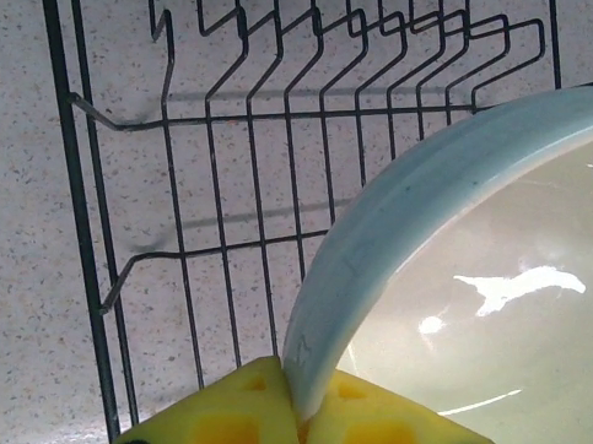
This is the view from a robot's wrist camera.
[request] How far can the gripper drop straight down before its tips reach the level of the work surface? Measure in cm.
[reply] 23.2 cm
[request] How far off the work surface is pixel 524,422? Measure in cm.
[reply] 21.3 cm
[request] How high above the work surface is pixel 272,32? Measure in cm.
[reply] 0.0 cm
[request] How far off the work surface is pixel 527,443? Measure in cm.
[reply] 21.5 cm
